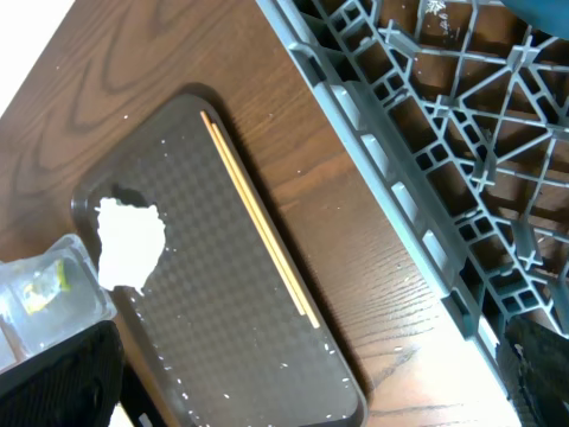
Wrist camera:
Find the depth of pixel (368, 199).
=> 0.35 m
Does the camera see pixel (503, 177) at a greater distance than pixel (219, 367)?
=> no
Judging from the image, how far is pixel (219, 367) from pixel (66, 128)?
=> 0.38 m
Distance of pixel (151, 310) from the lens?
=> 0.53 m
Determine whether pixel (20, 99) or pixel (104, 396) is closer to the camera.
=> pixel (104, 396)
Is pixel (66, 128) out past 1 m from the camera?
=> no
